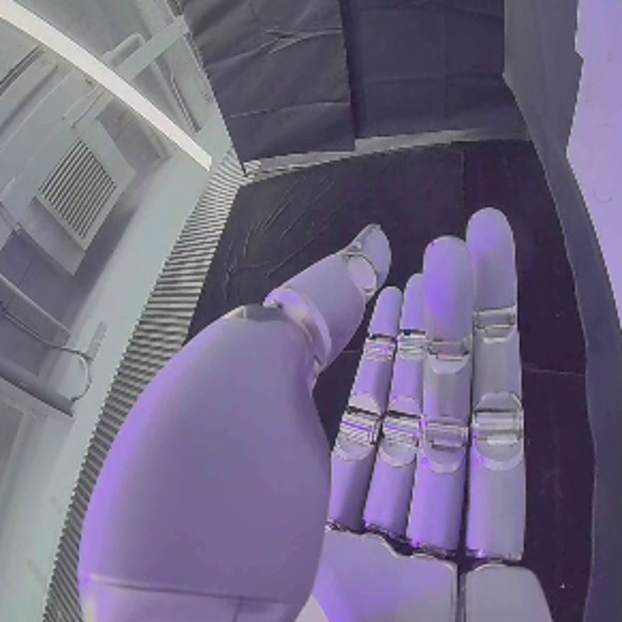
[request] From this vantage point, how far off is the surface at (514,110)?
A) 18 inches
B) 37 inches
[reply] B
[request] So how far away from us is the surface at (65,210) in this picture?
A) 50 inches
B) 79 inches
[reply] A
[request] What is the true 3D distance from the surface at (75,165) to the surface at (216,311)?
A) 106 inches
B) 50 inches
[reply] B
